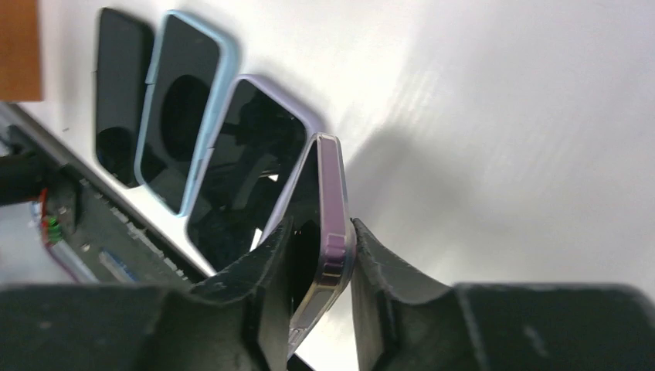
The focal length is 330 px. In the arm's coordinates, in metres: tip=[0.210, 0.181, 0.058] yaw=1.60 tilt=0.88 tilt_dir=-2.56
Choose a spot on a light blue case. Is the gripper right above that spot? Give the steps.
Light blue case: at (228, 59)
Spot straight below the gripper: (368, 203)
Error right in the picture: about -0.098 m
Error up in the picture: about 0.087 m
Picture right, in the arm's axes = (cos(yaw), sin(yaw)) = (cos(1.60), sin(1.60)) = (-0.029, 1.000)
Picture up, in the arm's axes = (-sin(yaw), cos(yaw)) = (-1.000, -0.029)
Move = error right * picture right + error up * picture up = -0.098 * (-0.029, 1.000) + 0.087 * (-1.000, -0.029) = (-0.084, -0.101) m
New position = tip + move = (0.210, 0.181) + (-0.084, -0.101) = (0.126, 0.080) m
Length of the move = sqrt((-0.084)^2 + (-0.101)^2) = 0.131 m
Lined up (within 0.02 m)? 0.131 >= 0.02, so no
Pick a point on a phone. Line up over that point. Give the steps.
Phone: at (191, 71)
Spot straight below the gripper: (368, 203)
Error right in the picture: about -0.134 m
Error up in the picture: about 0.083 m
Picture right, in the arm's axes = (cos(yaw), sin(yaw)) = (cos(1.60), sin(1.60)) = (-0.029, 1.000)
Picture up, in the arm's axes = (-sin(yaw), cos(yaw)) = (-1.000, -0.029)
Move = error right * picture right + error up * picture up = -0.134 * (-0.029, 1.000) + 0.083 * (-1.000, -0.029) = (-0.079, -0.136) m
New position = tip + move = (0.210, 0.181) + (-0.079, -0.136) = (0.131, 0.045) m
Length of the move = sqrt((-0.079)^2 + (-0.136)^2) = 0.157 m
Lined up already (within 0.02 m)? 0.157 >= 0.02, so no
